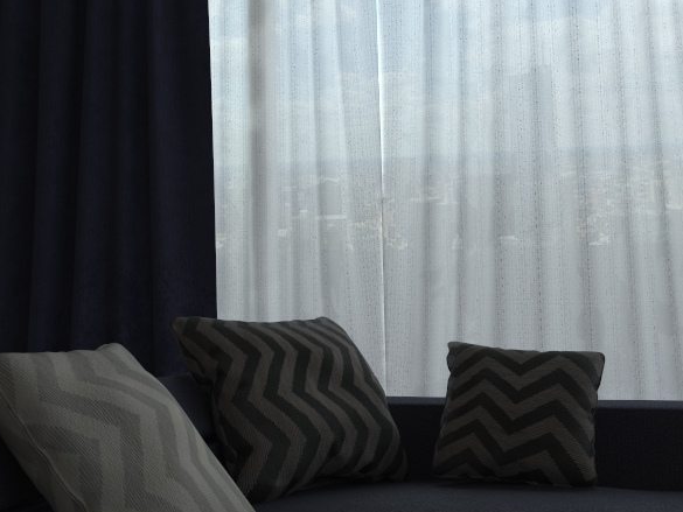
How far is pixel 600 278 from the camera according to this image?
3361 millimetres

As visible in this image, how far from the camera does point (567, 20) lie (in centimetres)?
339

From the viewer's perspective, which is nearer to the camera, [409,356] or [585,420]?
[585,420]

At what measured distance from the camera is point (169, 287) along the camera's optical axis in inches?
144

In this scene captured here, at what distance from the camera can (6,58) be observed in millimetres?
3836

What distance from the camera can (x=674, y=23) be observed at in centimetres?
332

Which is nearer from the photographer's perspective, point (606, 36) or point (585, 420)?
point (585, 420)

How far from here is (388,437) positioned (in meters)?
2.67

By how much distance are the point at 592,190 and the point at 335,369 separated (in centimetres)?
118

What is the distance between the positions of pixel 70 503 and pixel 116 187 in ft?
7.53

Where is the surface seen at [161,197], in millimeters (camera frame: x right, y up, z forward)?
(-646, 209, 3667)

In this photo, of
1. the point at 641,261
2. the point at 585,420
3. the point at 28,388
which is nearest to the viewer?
the point at 28,388

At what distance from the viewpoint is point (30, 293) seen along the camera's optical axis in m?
3.77

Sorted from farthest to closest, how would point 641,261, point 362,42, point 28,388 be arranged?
point 362,42
point 641,261
point 28,388

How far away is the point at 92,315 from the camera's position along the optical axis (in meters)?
3.73

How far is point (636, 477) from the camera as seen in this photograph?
2687mm

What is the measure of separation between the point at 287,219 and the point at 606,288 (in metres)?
1.10

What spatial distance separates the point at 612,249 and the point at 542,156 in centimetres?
37

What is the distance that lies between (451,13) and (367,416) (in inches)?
62.3

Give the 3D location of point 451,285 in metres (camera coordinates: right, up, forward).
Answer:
(0.37, -0.10, 3.51)

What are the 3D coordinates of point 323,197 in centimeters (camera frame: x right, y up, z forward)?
(-6, 20, 356)

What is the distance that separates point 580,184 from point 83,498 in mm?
2211
